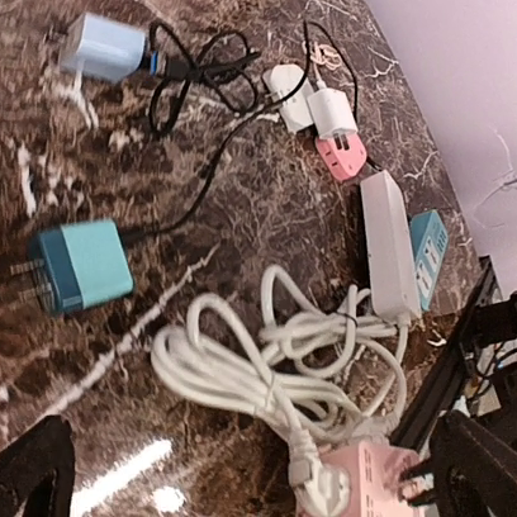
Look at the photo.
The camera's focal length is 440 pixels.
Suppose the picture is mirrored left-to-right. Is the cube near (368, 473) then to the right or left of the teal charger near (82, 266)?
left
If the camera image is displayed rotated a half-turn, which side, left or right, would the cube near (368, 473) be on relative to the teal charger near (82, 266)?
left
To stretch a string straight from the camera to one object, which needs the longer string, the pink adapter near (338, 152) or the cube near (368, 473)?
the pink adapter
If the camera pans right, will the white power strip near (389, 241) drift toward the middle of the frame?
yes
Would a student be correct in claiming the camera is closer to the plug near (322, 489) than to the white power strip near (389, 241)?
yes
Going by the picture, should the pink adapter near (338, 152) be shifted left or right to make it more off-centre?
right
